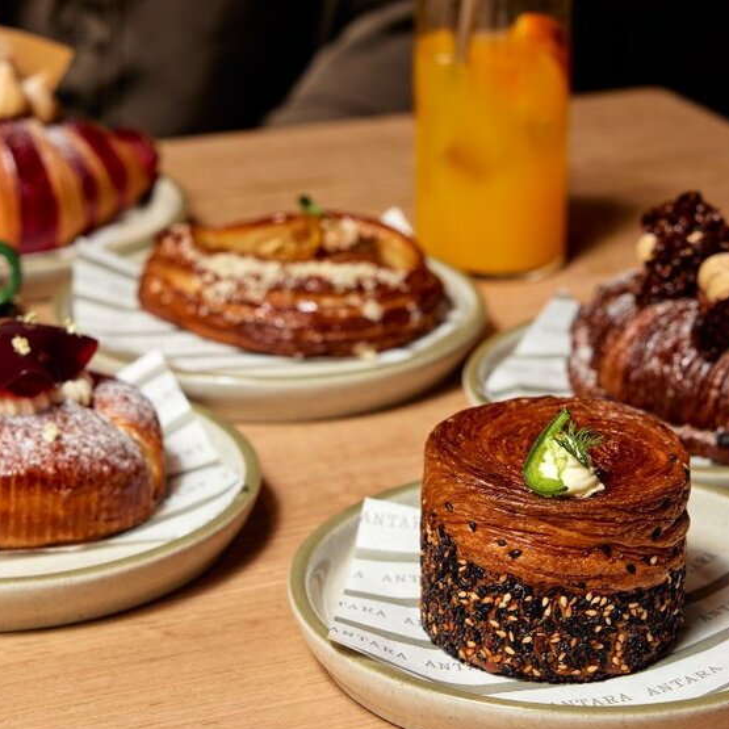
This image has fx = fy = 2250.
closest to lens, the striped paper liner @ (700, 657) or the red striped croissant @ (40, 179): the striped paper liner
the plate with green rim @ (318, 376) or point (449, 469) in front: point (449, 469)
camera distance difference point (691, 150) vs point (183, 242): 0.236 metres
